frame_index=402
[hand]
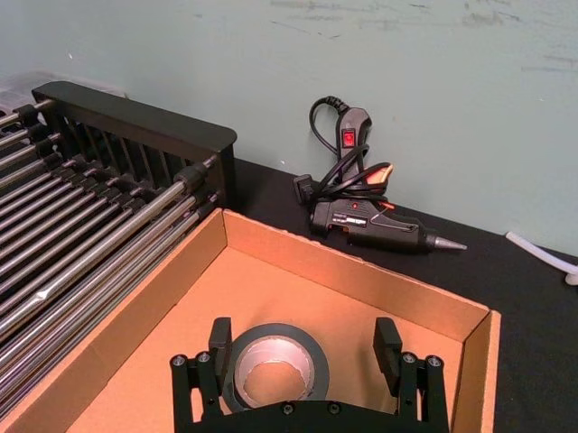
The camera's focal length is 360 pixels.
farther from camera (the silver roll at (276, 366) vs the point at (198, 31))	the point at (198, 31)
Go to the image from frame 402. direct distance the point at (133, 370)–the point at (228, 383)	7.3cm
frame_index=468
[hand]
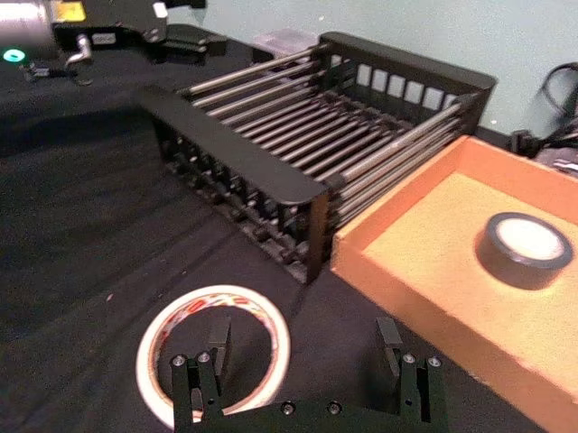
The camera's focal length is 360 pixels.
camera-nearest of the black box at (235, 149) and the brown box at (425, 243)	the black box
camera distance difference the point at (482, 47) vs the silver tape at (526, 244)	14.6cm
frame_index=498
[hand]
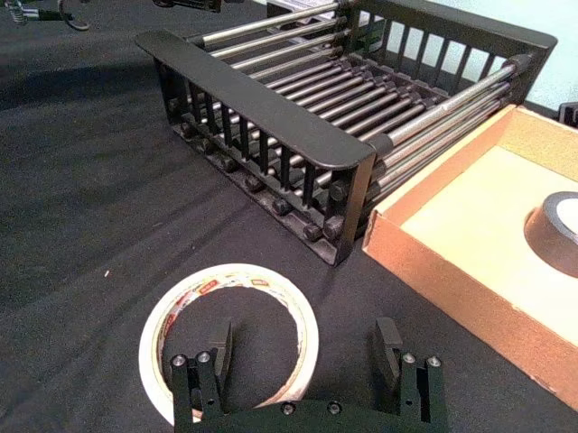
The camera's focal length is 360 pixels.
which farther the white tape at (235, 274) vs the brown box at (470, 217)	the brown box
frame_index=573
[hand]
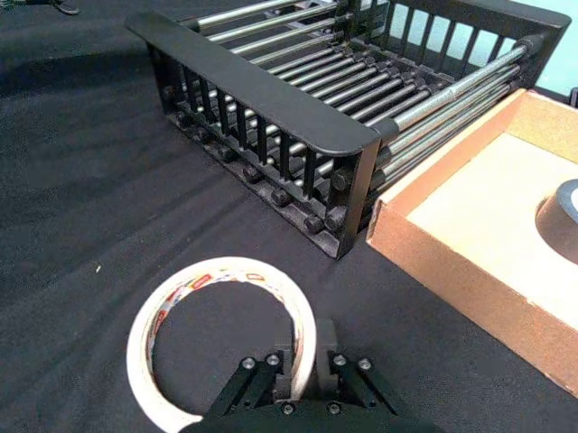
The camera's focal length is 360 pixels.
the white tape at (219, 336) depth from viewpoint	18.7cm
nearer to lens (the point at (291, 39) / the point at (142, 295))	the point at (142, 295)
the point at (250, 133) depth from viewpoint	28.8cm
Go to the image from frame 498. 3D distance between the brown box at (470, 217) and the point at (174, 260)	21.5cm
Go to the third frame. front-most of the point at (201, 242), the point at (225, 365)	the point at (225, 365)
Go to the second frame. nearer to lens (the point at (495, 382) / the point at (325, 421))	the point at (325, 421)
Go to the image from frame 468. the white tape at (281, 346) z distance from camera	22.0cm
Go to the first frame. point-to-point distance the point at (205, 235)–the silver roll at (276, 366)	10.4cm
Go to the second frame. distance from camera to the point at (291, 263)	27.6cm
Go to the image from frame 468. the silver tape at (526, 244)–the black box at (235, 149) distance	22.4cm
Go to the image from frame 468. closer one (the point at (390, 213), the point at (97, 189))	the point at (390, 213)
